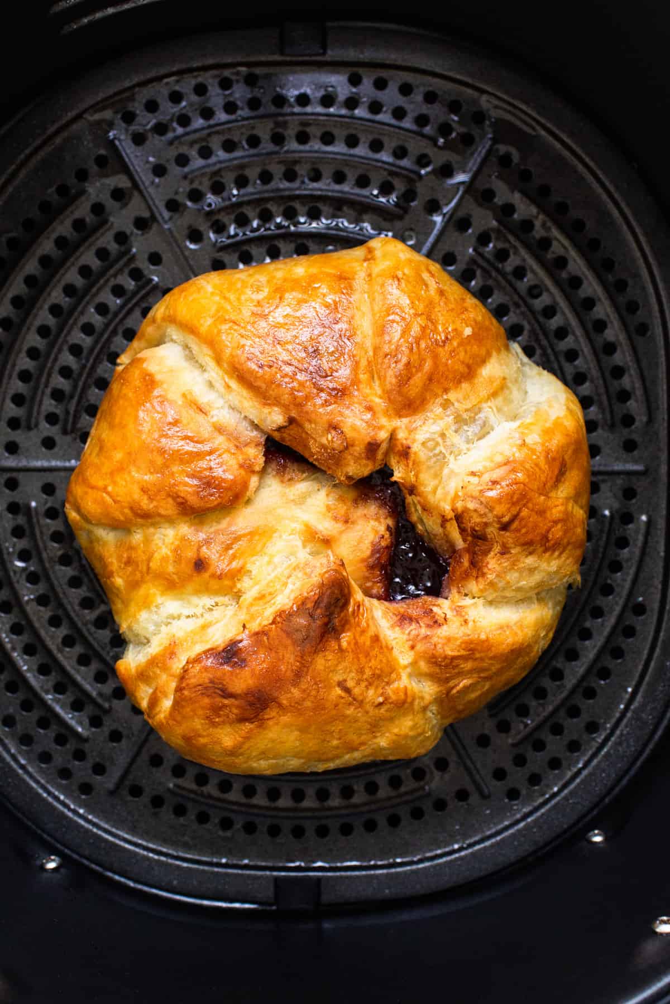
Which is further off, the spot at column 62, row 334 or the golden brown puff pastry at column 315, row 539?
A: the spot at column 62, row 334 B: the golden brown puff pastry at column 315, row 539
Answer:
A
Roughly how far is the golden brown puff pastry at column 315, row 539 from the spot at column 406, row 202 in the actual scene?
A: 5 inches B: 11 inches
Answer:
A
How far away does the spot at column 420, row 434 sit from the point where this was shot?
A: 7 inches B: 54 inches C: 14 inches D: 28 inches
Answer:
C
